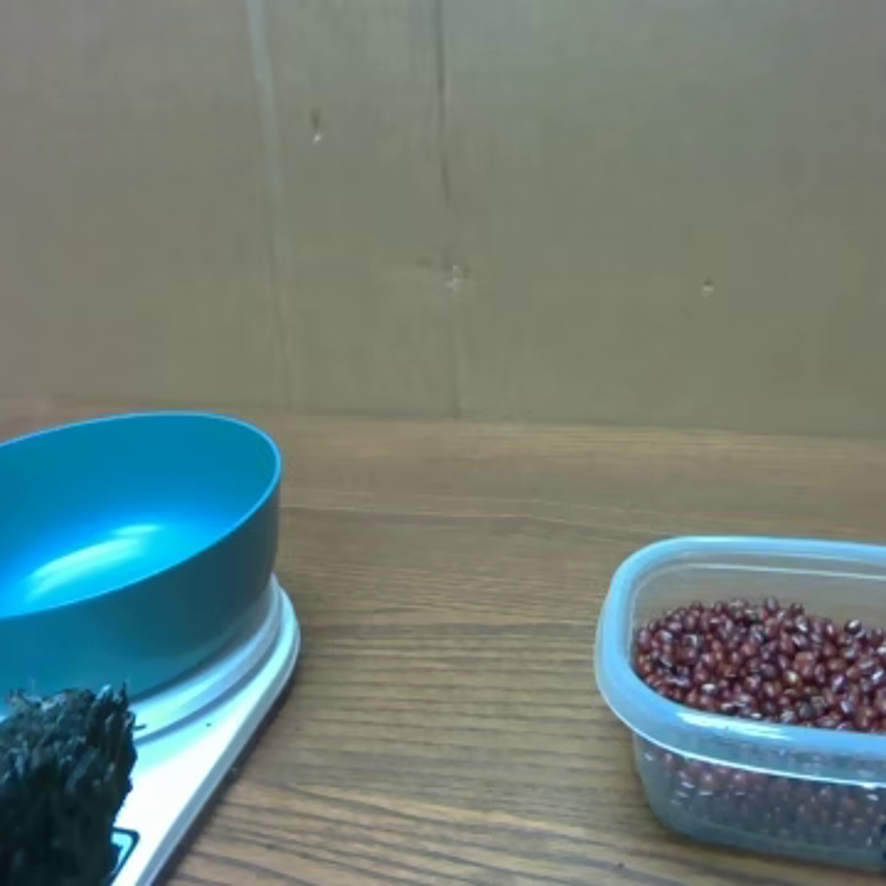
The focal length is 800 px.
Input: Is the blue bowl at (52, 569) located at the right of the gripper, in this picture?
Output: no
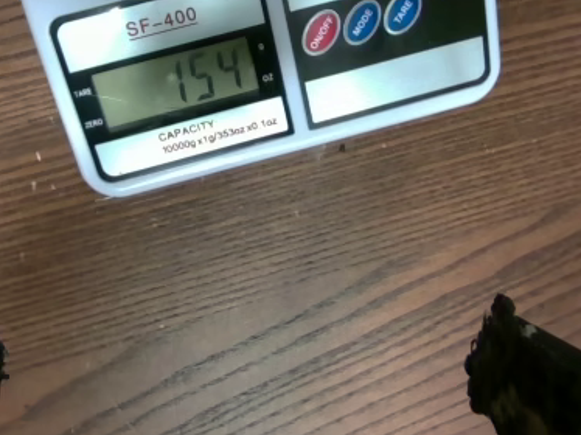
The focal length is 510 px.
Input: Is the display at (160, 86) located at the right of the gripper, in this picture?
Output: no
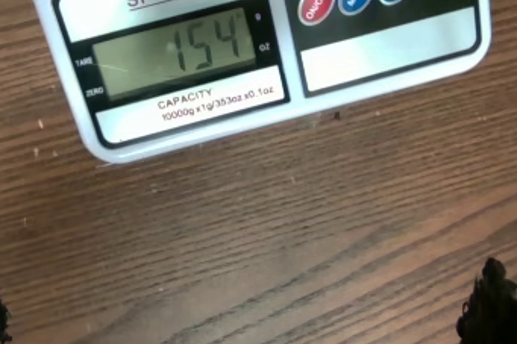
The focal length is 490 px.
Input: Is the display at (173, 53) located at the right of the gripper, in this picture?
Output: no
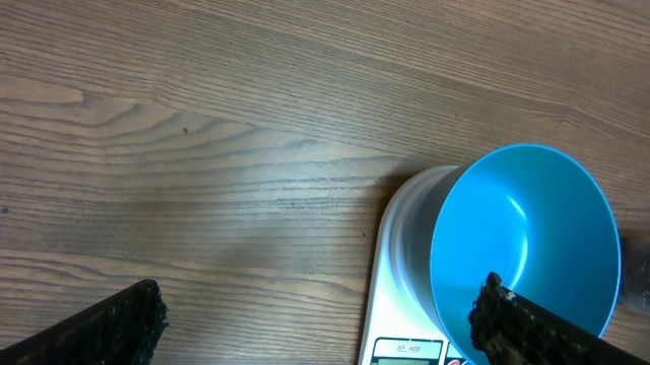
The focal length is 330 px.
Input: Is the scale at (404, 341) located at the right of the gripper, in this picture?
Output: yes
